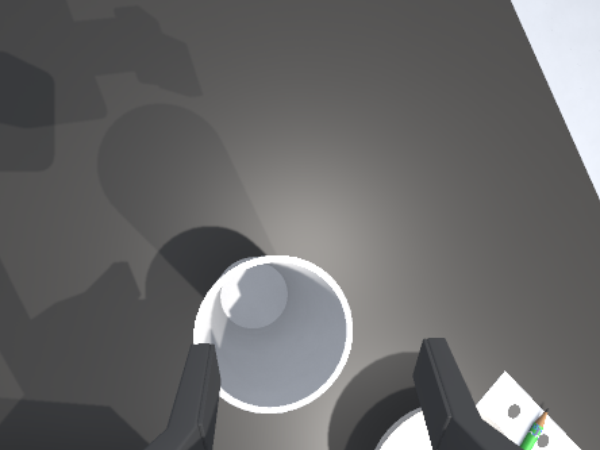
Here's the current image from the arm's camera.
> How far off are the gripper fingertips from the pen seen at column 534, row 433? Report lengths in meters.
My estimate: 0.281m.
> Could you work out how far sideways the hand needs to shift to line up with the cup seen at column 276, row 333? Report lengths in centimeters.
1.9cm left.
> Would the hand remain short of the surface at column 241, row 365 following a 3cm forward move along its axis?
yes
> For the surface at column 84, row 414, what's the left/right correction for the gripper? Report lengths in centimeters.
Close to 14.1cm left.
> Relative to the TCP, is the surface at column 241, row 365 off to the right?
no
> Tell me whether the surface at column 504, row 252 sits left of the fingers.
no
